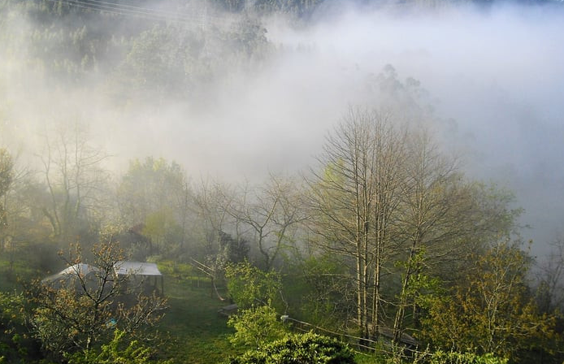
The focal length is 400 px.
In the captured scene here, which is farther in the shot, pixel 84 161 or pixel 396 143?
pixel 84 161

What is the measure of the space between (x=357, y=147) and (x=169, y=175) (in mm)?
23117

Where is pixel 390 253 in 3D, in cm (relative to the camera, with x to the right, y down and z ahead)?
(461, 303, 1708)

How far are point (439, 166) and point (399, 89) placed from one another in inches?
2338

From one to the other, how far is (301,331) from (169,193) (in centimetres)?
2253

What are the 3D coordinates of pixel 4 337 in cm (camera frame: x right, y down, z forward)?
(-1038, 582, 1459)

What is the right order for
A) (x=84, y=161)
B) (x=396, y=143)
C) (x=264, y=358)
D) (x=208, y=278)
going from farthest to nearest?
1. (x=84, y=161)
2. (x=208, y=278)
3. (x=396, y=143)
4. (x=264, y=358)

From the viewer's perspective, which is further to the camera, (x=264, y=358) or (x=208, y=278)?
(x=208, y=278)

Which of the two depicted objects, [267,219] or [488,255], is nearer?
[488,255]

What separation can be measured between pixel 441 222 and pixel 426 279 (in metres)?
3.17

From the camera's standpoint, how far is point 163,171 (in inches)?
1416

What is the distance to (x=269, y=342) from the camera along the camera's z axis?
1224cm

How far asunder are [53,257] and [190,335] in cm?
1258

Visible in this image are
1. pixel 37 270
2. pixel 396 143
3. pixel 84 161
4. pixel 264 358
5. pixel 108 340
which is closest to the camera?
pixel 264 358

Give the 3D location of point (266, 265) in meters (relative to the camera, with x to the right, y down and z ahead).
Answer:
(-0.92, 5.06, 24.16)

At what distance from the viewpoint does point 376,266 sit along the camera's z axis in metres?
16.1

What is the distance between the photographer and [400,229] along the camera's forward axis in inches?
678

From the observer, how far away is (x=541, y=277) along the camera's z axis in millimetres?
32969

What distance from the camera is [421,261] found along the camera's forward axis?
14950mm

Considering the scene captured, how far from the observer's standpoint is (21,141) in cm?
3323

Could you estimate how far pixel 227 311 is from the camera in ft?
65.8

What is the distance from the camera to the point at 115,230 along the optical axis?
2614 centimetres

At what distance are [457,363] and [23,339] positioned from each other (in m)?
14.6
